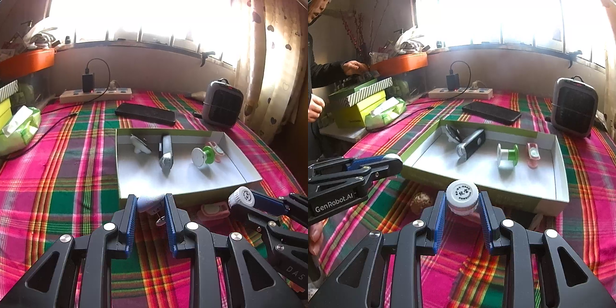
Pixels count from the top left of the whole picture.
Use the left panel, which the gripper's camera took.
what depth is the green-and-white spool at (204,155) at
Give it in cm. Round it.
About 24 cm

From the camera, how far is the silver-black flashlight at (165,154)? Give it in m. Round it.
About 0.23 m

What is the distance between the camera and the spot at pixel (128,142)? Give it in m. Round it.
About 0.27 m

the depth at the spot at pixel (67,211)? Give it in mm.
About 153 mm

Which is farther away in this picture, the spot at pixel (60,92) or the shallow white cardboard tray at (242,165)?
The spot at pixel (60,92)

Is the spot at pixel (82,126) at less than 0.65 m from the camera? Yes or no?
Yes

